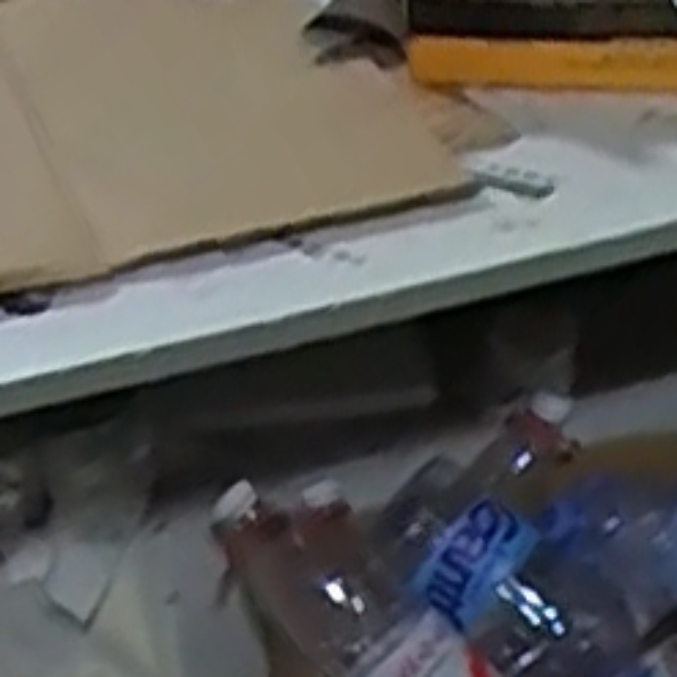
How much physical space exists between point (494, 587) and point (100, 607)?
1.072ft

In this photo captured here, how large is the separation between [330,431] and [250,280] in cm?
46.9

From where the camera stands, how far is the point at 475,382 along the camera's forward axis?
138.1 cm

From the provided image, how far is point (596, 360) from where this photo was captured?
4.592ft

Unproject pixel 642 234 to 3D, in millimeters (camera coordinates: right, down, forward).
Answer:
(175, -60, 948)

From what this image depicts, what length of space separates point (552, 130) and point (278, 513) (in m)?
0.429

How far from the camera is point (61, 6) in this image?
1.310 m

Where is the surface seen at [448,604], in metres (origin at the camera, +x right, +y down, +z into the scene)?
(0.083, 0.200, 1.226)

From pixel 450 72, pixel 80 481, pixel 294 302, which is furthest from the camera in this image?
pixel 80 481

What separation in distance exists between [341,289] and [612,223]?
16.4cm

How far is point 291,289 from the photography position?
902 mm

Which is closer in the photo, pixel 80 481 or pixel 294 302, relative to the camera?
pixel 294 302

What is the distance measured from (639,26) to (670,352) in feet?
1.479

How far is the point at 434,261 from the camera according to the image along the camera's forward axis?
922mm

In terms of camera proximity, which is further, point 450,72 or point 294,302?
point 450,72

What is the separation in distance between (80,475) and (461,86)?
450 mm

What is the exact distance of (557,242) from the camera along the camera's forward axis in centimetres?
94.4

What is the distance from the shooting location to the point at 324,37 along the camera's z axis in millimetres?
1137

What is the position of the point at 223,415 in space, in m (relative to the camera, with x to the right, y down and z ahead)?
(-0.092, 0.062, 1.317)

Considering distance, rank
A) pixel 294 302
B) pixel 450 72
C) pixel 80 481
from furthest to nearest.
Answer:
pixel 80 481 > pixel 450 72 > pixel 294 302

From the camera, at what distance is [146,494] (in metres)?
1.334

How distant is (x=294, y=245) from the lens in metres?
0.908

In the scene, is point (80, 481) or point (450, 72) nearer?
point (450, 72)
